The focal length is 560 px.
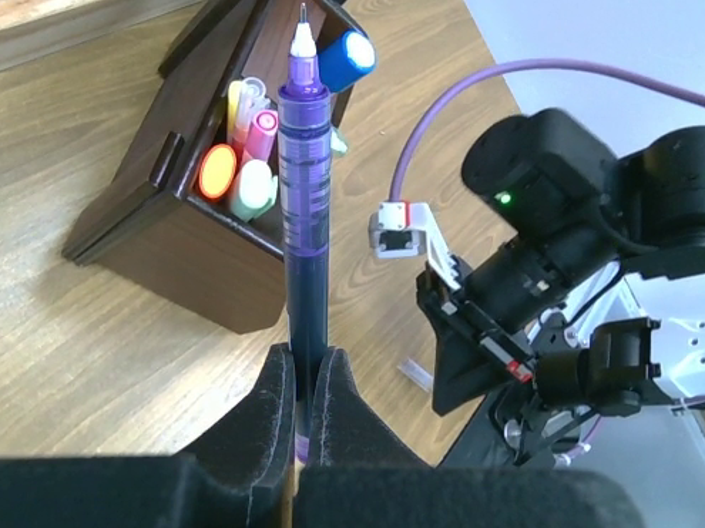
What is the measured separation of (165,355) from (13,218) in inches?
5.00

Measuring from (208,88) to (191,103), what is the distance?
2.3 centimetres

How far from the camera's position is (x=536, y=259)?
1.264ft

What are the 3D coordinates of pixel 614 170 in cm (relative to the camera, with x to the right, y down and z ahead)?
(16.2, -5.8, 35.1)

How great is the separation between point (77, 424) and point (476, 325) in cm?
27.0

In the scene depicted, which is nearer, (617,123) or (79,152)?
(79,152)

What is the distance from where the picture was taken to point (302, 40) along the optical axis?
94mm

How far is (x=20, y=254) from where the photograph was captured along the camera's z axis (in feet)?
1.088

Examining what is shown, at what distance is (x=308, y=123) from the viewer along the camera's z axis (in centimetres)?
10.0

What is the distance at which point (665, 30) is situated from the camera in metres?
0.662

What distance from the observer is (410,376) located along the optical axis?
1.694ft

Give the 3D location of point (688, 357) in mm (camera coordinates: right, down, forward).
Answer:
(299, 84, 498)

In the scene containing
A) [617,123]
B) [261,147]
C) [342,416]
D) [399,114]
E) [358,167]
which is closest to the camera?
[342,416]

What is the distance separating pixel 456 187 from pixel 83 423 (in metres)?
0.450

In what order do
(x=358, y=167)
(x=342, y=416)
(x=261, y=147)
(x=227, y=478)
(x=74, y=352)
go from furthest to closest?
(x=358, y=167) > (x=74, y=352) > (x=261, y=147) > (x=342, y=416) > (x=227, y=478)

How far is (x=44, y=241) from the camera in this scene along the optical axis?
1.123 feet

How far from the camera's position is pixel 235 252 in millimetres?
296

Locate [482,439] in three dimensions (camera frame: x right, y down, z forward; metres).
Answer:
(0.131, 0.178, 0.562)

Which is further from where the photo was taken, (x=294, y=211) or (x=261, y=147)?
(x=261, y=147)

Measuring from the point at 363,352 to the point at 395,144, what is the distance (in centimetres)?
22.4

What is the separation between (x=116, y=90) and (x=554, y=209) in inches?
12.28

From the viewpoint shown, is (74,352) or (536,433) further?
(536,433)

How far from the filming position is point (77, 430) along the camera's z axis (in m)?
0.328
